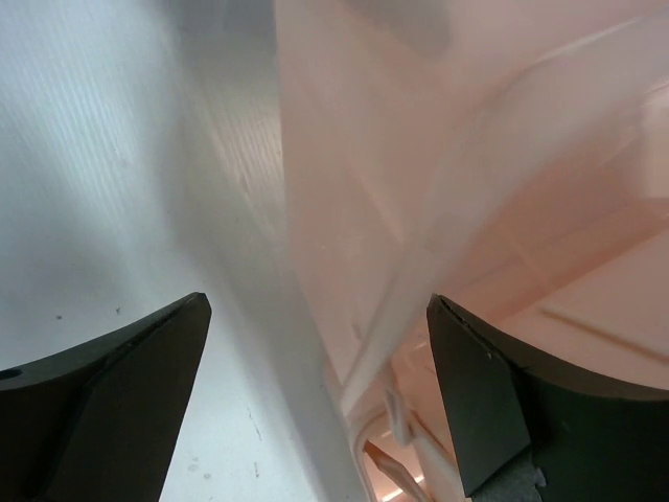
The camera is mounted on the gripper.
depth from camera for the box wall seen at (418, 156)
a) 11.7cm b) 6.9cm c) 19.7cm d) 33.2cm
d) 33.2cm
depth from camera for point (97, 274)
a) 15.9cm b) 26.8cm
b) 26.8cm
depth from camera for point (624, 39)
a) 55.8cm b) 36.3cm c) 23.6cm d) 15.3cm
b) 36.3cm
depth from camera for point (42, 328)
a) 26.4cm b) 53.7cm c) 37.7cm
a) 26.4cm
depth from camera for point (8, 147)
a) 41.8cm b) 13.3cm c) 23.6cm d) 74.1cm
c) 23.6cm
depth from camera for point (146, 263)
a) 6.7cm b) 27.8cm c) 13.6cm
b) 27.8cm
